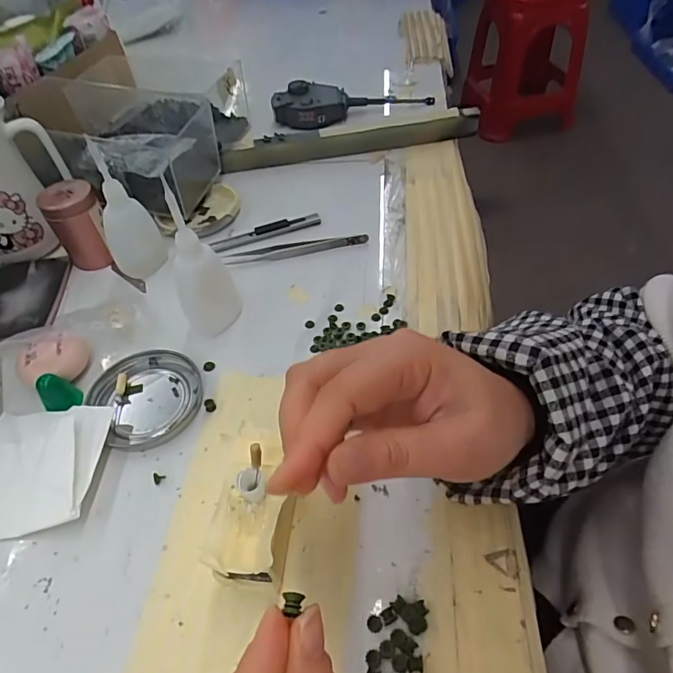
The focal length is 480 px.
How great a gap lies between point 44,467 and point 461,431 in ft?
0.827

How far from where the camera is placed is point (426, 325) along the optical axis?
362mm

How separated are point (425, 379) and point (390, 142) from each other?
1.326ft

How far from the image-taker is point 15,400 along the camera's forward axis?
1.098 feet

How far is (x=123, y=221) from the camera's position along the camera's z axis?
1.311ft

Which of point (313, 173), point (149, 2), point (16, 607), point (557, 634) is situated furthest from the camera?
point (149, 2)

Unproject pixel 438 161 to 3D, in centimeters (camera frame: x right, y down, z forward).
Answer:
(10.7, -18.1, 51.9)

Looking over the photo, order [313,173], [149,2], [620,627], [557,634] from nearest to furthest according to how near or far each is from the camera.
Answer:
[620,627] < [557,634] < [313,173] < [149,2]

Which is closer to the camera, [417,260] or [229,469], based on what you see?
[229,469]

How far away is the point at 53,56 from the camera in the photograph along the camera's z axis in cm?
55.0

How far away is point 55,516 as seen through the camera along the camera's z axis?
0.269m

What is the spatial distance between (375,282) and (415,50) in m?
0.459

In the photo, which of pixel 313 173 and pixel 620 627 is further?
pixel 313 173

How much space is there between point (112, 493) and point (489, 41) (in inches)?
91.74

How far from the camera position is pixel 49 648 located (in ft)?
0.774

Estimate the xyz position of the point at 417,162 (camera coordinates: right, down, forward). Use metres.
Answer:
(0.084, -0.179, 0.517)

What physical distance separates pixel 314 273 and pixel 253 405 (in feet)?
0.448

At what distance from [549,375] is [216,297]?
23.4 centimetres

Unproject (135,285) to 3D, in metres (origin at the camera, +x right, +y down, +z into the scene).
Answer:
(-0.176, -0.044, 0.424)

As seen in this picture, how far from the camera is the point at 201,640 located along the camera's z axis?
9.22 inches

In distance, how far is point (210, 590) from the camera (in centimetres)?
24.8

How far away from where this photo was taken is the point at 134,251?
41.6cm

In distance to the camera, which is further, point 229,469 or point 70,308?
point 70,308
